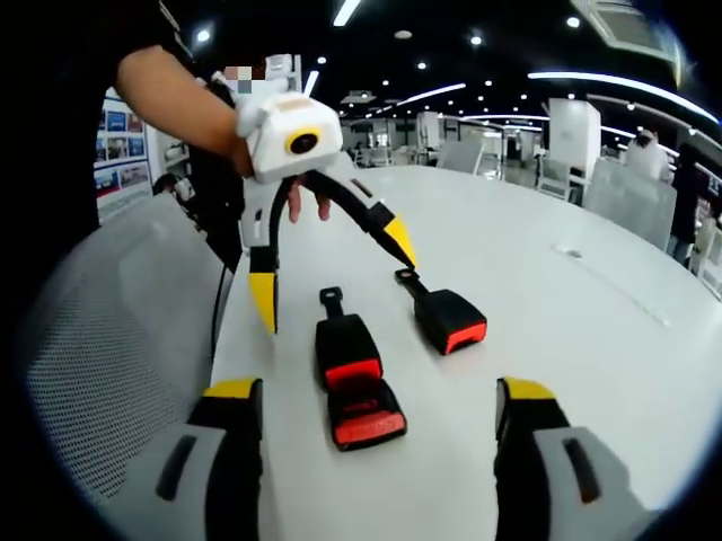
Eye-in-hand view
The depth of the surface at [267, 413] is 16 cm.
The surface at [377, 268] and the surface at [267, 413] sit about 25 cm from each other.
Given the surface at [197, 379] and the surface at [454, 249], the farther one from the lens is the surface at [454, 249].
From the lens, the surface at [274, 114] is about 12 cm away.
